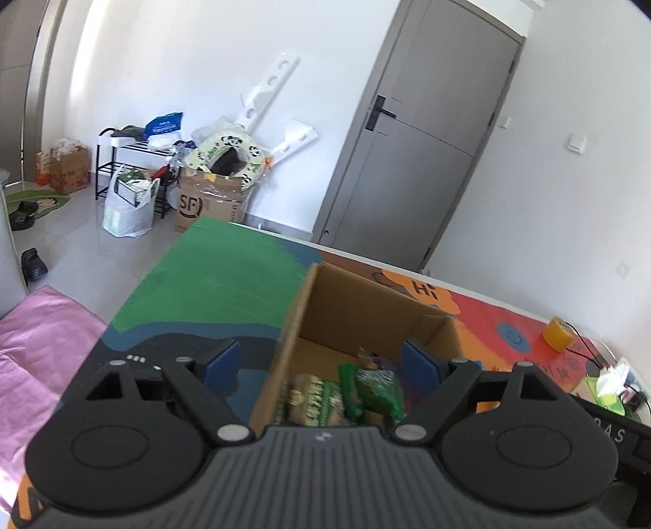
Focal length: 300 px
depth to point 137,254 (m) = 1.41
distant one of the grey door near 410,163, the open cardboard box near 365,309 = grey door
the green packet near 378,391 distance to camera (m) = 0.22
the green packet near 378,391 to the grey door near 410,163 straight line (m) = 1.79
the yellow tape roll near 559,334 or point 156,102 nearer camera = yellow tape roll near 559,334
